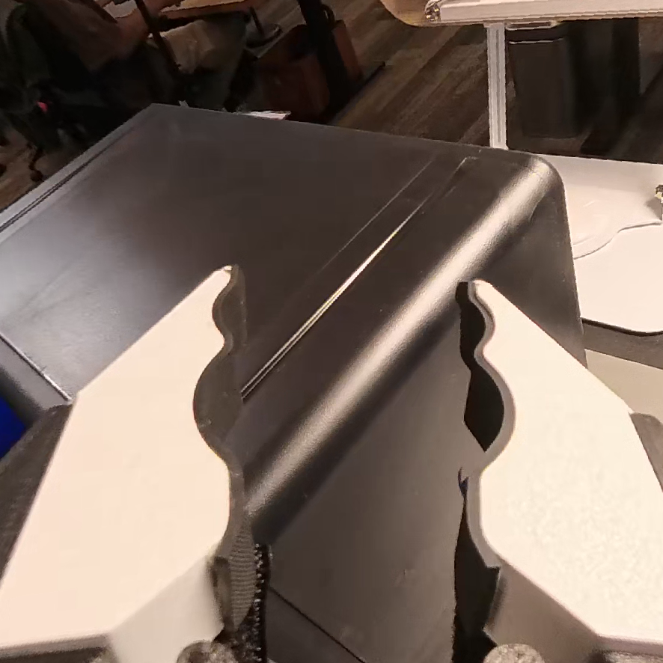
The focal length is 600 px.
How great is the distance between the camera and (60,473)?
8.2 centimetres

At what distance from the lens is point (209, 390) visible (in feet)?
0.328

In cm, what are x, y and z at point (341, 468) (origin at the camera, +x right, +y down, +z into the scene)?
(0.3, 3.5, 15.2)

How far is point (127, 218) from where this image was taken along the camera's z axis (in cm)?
26.2

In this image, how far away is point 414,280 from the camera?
0.170 m

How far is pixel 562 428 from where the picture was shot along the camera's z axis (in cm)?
8.9

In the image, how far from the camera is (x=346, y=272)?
0.600ft

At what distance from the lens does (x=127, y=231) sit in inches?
9.92

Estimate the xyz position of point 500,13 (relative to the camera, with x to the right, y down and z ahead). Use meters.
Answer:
(0.113, -0.209, 0.395)

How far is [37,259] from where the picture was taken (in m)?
0.266

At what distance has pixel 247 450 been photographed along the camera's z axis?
0.149 meters
